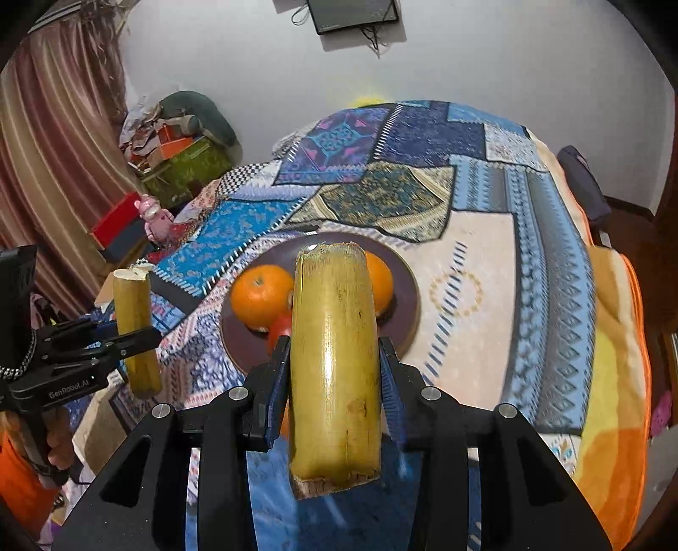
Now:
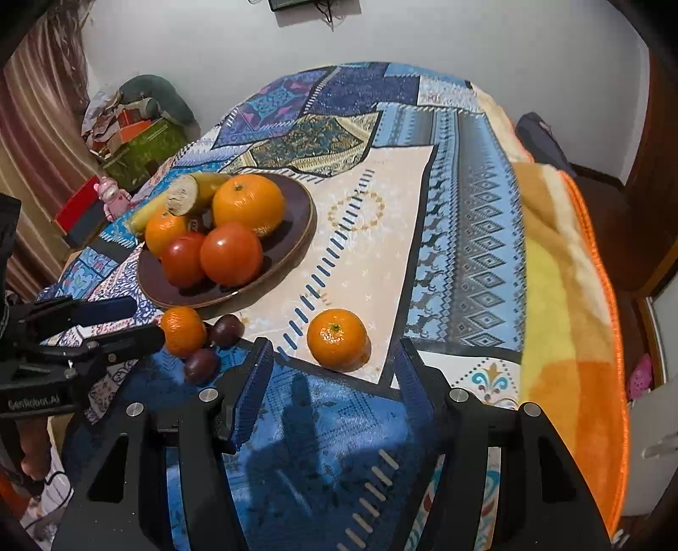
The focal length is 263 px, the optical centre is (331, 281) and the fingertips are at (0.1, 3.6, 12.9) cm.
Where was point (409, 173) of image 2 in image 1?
[501, 253]
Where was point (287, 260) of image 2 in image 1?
[405, 346]
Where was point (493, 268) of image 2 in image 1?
[571, 359]
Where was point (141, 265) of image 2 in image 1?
[225, 330]
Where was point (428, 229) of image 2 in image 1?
[525, 323]
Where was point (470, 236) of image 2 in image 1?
[557, 330]
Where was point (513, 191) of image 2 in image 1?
[590, 284]
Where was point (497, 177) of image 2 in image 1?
[577, 268]
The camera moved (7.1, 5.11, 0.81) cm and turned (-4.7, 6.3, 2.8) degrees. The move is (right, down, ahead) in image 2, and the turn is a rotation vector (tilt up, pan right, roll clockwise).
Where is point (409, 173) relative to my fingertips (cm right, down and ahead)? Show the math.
Same point in image 1: (501, 253)
Lens distortion: too large to triangulate
Depth ≈ 23.9 cm
Right of the camera ≈ 7.8 cm
Down from the camera ≈ -10.8 cm
From the fingertips = (right, down, depth) - fingertips = (7.8, -10.8, 23.9) - (0.1, 3.6, 12.9) = (7.7, -14.4, 11.0) cm
Between the fingers? no
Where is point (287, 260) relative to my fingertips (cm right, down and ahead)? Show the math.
Same point in image 1: (405, 346)
Lens distortion: small
With the camera's turn undone = (405, 346) rotated by (4.7, -6.3, -2.8) degrees = (376, 319)
Shift in x = 376 - 287 = 89 px
Pixels from centre = 376 - 331 = 45 px
Depth = (focal length * move right - pixels from centre * move ahead) / shift = (263 * 7.1 - 45 * 0.81) / 89 = (1867.3 - 36.45) / 89 = 1830.85 / 89 = 20.6 cm
Right of the camera = (x - centre x) * depth / focal length = (287 - 331) * 20.6 / 263 = -3.4 cm
Down from the camera = (y - centre y) * depth / focal length = (260 - 281) * 20.6 / 263 = -1.6 cm
From the fingertips = (right, down, depth) - fingertips = (-3.4, -1.6, 20.6) - (0.1, 3.6, 12.9) = (-3.5, -5.2, 7.7) cm
Between the fingers? no
